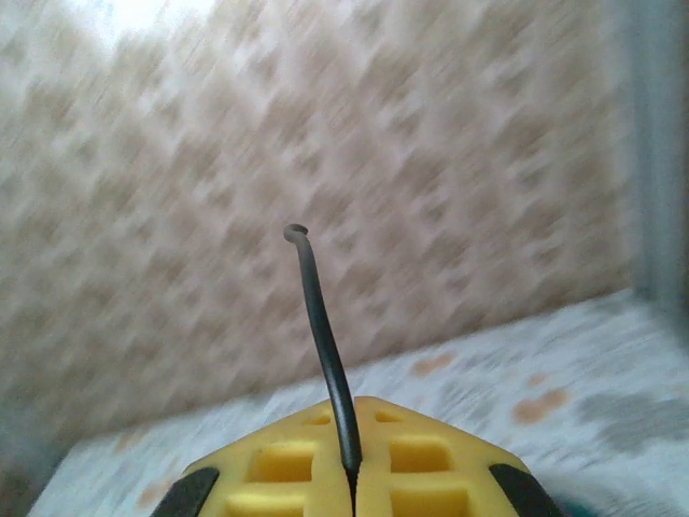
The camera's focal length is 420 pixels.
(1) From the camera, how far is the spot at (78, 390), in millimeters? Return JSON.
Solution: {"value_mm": 811}
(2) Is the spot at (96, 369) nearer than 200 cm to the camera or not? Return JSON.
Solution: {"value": true}
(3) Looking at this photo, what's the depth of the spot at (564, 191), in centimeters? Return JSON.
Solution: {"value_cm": 60}
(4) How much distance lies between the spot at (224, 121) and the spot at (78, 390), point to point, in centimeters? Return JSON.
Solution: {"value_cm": 62}
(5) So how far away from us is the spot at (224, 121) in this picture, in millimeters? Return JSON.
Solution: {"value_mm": 555}
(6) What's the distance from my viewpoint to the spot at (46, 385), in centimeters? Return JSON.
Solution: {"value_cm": 80}
